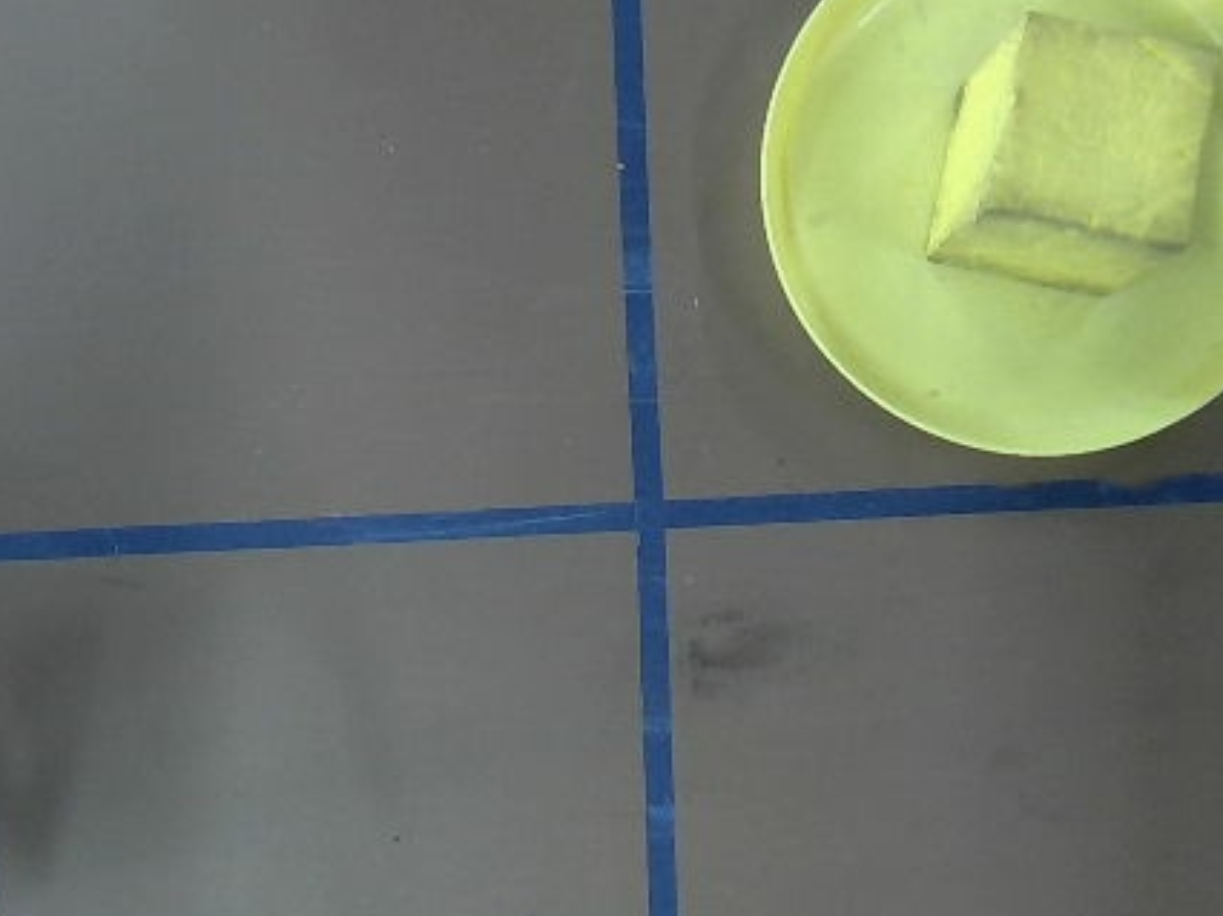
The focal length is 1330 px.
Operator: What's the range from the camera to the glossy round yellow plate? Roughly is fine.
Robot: The estimated depth of the glossy round yellow plate from the camera is 444 millimeters.
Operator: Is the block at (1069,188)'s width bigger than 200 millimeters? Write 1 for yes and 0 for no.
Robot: 0
